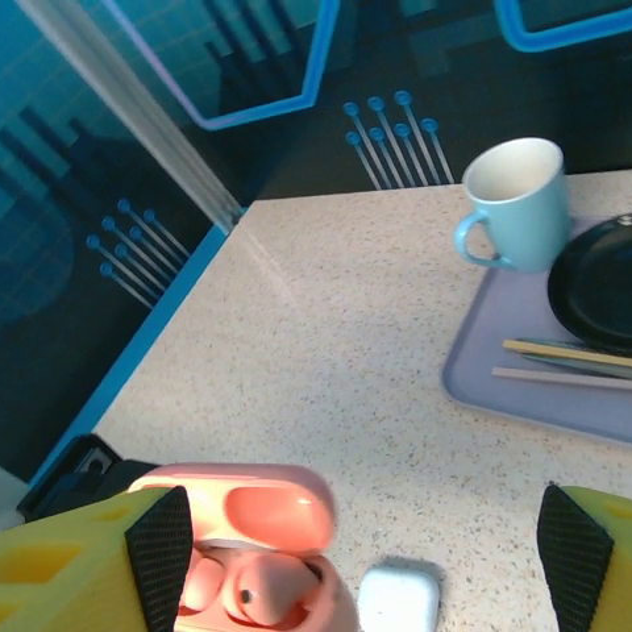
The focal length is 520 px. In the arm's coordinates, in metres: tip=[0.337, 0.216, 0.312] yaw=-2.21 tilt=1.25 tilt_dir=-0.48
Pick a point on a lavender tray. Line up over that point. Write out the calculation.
Lavender tray: at (565, 395)
Where the gripper would land: below the picture
Offset right in the picture ≈ 0.037 m
Offset up in the picture ≈ 0.198 m
Picture right, in the arm's axes = (cos(yaw), sin(yaw)) = (cos(-2.21), sin(-2.21)) = (-0.597, -0.803)
Picture up, in the arm's axes = (-sin(yaw), cos(yaw)) = (0.803, -0.597)
Move = offset right × picture right + offset up × picture up = 0.037 × (-0.597, -0.803) + 0.198 × (0.803, -0.597) = (0.137, -0.148) m
New position = tip + move = (0.337, 0.216) + (0.137, -0.148) = (0.474, 0.068) m
Distance to move = √(0.137² + (-0.148)²) = 0.202 m
Already lined up (within 0.02 m)? 0.202 ≥ 0.02, so no
